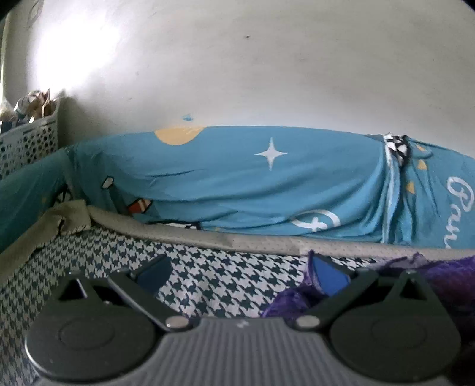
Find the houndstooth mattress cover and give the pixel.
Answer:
(207,276)

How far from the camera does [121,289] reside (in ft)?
0.24

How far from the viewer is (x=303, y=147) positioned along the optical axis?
325 mm

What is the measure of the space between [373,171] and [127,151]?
1.489 feet

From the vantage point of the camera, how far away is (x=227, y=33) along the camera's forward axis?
0.33 metres

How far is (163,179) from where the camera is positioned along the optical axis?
0.39 meters

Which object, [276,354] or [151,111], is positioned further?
[151,111]

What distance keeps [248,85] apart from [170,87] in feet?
0.56

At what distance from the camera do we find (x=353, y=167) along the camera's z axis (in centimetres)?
30.3

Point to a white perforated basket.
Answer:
[26, 142]

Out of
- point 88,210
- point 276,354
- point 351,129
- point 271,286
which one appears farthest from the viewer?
point 88,210

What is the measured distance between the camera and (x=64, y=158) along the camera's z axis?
0.42 m

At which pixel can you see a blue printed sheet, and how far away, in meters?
[267,189], 0.341 meters

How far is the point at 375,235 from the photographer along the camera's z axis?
30.6 centimetres

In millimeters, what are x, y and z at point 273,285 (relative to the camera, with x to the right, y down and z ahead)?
(40, 107, 275)

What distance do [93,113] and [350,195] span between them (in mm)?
651

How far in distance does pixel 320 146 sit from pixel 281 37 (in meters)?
0.22

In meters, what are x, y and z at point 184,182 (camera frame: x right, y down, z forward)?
(-0.101, -0.038, 0.377)

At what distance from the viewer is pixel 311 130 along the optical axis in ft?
1.09

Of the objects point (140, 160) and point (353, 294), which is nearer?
point (353, 294)
